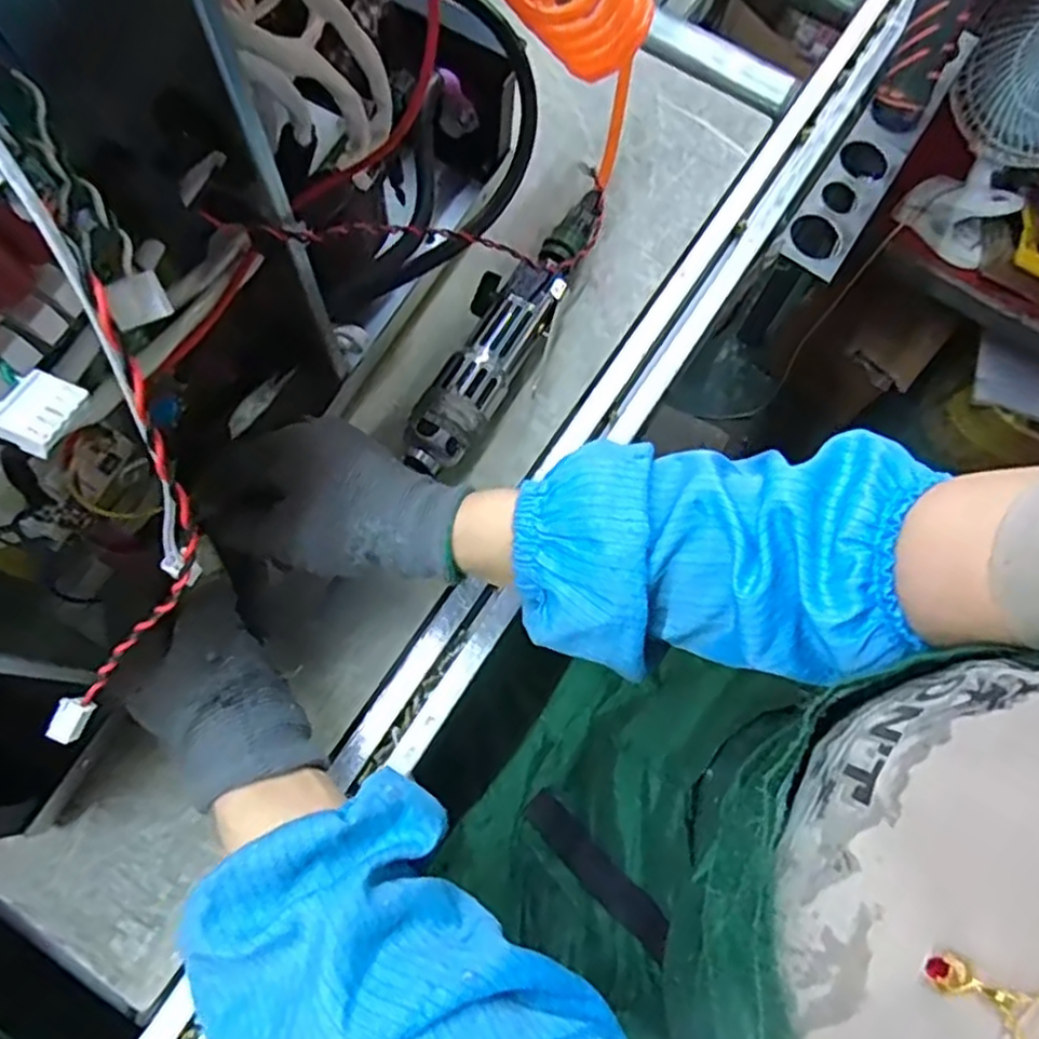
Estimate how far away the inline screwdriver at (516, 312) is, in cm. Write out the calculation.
Edge pixels: (595, 186), (432, 475)
Actual size parallel to the image plane ≈ 21.5 cm
Apparent size = sqrt((595 - 432)^2 + (475 - 186)^2) = 332 px
Focal length ≈ 730 px
Depth = focal length * actual size / apparent size = 730 * 21.5 / 332 = 47.3 cm
